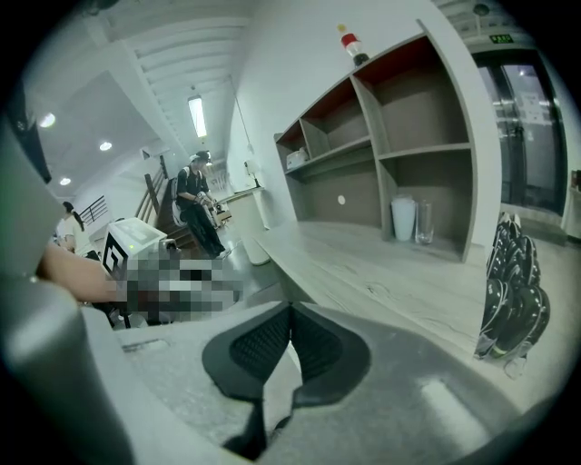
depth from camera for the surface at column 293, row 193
913 millimeters.
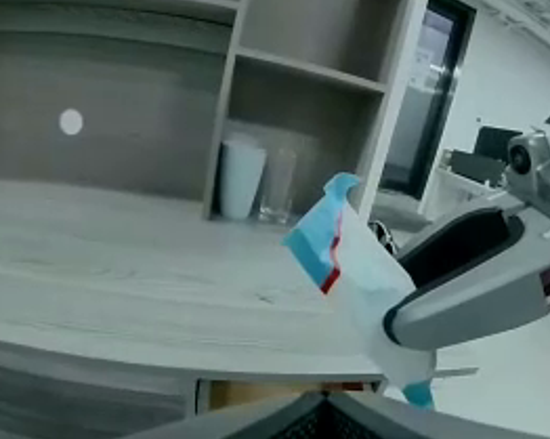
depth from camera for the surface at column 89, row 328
254 millimeters.
